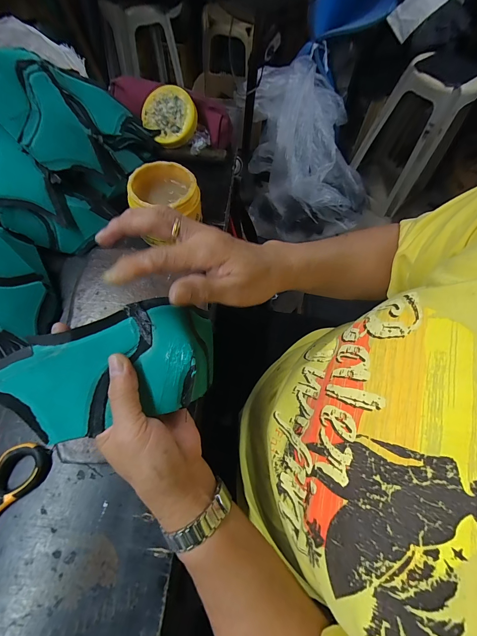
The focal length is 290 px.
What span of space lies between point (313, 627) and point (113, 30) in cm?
200.9

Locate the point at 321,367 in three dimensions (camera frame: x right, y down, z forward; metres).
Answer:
(0.085, 0.052, 0.301)

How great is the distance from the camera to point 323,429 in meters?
0.23

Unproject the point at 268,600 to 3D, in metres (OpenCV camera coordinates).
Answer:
(0.023, 0.220, 0.227)

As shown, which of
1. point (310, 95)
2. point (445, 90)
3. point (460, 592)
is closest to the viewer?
point (460, 592)

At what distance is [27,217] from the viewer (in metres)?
0.38

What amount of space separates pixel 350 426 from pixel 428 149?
1429 mm

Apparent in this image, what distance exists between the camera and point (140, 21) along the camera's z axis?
128.2 centimetres

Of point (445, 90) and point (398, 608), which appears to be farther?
point (445, 90)

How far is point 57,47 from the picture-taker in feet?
2.17

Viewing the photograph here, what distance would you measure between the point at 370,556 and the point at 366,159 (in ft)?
5.50

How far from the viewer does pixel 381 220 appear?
1502mm

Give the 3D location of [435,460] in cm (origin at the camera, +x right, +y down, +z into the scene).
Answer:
(11.0, 7.9, 16.3)

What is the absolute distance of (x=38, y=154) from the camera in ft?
1.16

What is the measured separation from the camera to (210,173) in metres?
0.52

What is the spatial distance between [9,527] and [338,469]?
31.4cm

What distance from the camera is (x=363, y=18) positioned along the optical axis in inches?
46.43

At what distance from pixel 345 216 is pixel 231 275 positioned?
134.5 cm

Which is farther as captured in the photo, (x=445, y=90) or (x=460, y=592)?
(x=445, y=90)

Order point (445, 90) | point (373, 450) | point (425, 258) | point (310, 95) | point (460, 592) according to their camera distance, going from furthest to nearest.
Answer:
point (310, 95), point (445, 90), point (425, 258), point (373, 450), point (460, 592)

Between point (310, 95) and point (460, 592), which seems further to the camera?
point (310, 95)

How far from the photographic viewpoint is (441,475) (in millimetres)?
156

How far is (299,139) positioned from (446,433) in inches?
56.75
